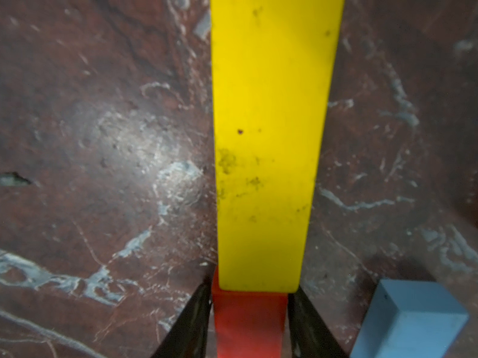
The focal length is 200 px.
The gap between the jaw tips and the red block is about 13 millimeters.
